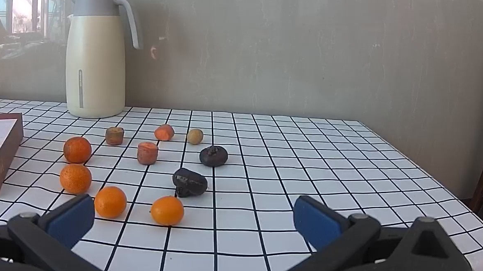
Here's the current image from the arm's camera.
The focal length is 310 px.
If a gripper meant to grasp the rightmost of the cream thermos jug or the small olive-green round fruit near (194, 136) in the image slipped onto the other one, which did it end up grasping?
the cream thermos jug
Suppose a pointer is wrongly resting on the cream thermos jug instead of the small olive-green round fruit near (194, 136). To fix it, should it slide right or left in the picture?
right
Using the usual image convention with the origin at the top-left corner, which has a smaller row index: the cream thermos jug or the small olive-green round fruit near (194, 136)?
the cream thermos jug
